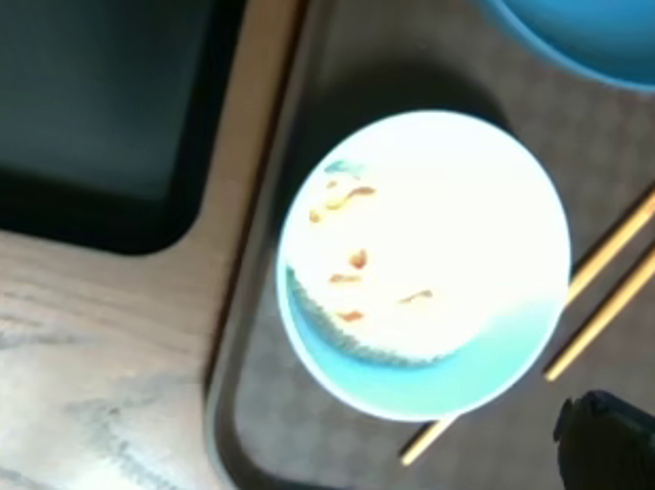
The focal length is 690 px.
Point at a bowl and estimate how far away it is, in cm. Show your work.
Position in the image: (446, 145)
Opposite edges: (422, 111), (422, 421)
Apparent size = 421 - 111 = 310 px
Real size ≈ 12.3 cm
Distance from the camera = focal length × real size / apparent size = 690 × 12.3 / 310 = 27.4 cm
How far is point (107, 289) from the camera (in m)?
0.293
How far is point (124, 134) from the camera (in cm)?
28.7
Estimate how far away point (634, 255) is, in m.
0.335
